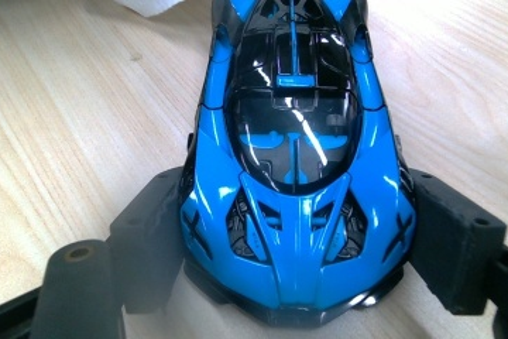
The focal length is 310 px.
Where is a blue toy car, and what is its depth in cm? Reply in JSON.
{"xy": [298, 213], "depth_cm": 7.3}
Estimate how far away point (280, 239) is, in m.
0.071
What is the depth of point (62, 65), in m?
0.149
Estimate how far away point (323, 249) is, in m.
0.071
